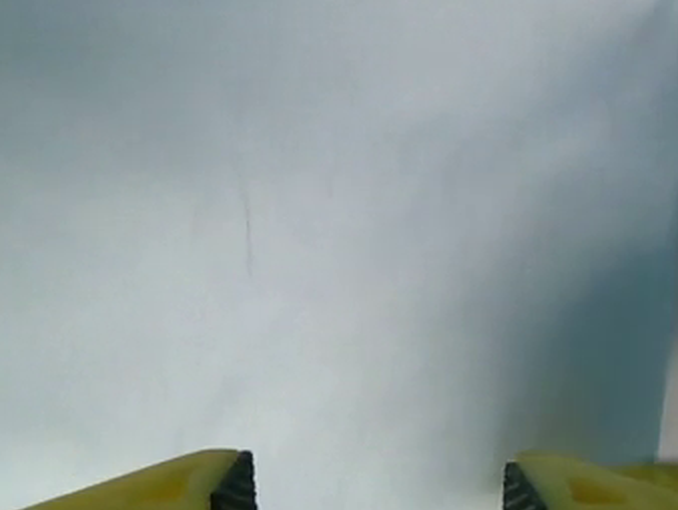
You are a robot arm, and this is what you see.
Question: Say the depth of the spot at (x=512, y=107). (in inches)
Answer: 9.4 inches.

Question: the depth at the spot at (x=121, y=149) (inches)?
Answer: 6.9 inches.

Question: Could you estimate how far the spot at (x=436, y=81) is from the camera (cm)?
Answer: 22.1 centimetres.

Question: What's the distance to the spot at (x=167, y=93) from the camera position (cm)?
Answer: 17.9 centimetres.

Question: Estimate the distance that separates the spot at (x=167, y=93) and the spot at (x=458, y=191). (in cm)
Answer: 9.3 centimetres.

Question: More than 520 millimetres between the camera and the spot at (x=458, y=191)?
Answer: No.

